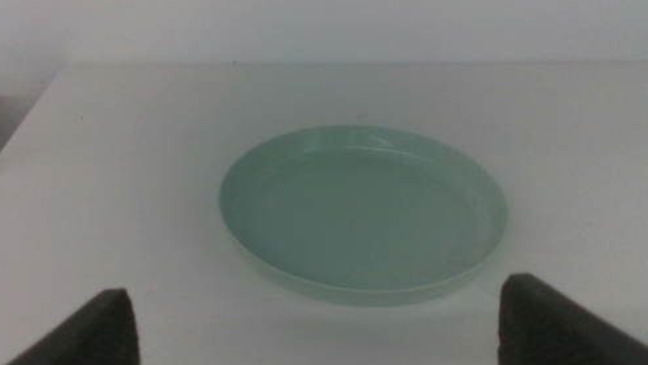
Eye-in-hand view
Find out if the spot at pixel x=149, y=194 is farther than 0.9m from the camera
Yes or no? no
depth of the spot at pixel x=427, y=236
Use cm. Its depth is about 38.8cm.
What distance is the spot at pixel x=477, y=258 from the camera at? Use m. About 0.366m.
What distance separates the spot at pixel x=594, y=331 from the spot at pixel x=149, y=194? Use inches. It's about 14.4in.
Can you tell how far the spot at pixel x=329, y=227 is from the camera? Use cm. Approximately 39.2cm.
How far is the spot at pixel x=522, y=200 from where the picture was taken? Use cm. Close to 42.9cm.
